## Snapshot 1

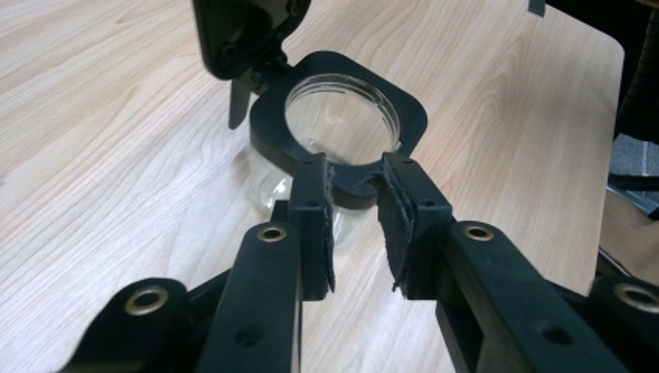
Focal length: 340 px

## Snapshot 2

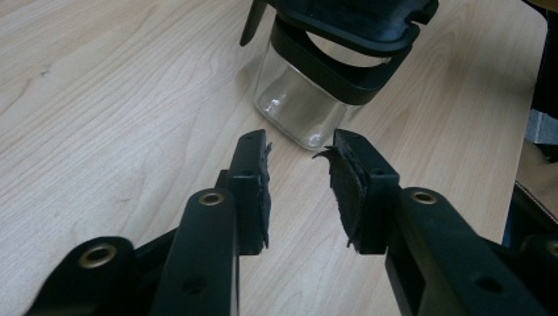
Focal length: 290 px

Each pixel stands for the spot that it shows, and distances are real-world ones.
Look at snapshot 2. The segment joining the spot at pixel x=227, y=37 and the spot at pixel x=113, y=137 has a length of 5.1 inches.
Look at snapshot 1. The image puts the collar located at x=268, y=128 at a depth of 5.9 inches.
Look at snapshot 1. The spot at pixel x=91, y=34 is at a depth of 10.5 inches.
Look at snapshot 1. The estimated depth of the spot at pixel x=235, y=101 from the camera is 7.5 inches.
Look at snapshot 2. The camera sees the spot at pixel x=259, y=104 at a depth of 8.6 inches.
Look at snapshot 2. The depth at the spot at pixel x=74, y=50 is 8.3 inches.
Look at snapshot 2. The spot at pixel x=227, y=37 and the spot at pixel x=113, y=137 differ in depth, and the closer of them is the spot at pixel x=113, y=137.
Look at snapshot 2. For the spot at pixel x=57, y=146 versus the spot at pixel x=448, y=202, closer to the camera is the spot at pixel x=448, y=202.
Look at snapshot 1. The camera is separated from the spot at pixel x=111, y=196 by 8.1 inches.
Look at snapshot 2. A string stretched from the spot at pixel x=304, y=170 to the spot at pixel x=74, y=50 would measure 7.6 inches.
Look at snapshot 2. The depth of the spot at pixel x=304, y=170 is 8.6 inches.
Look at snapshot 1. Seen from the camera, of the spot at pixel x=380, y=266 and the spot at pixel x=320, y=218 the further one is the spot at pixel x=380, y=266.
